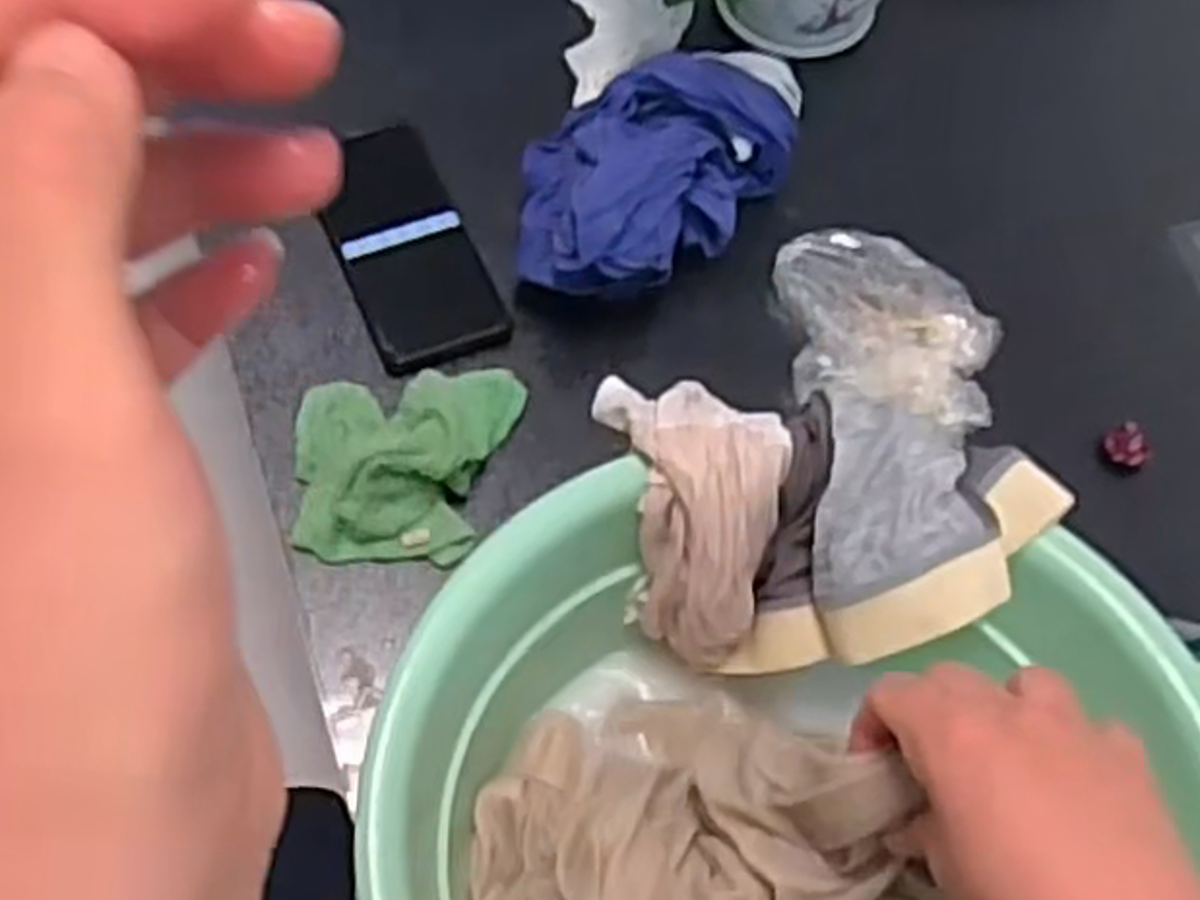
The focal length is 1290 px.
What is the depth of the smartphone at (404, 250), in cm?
76.0
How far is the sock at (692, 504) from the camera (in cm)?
58.9
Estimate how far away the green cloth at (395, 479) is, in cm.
68.4
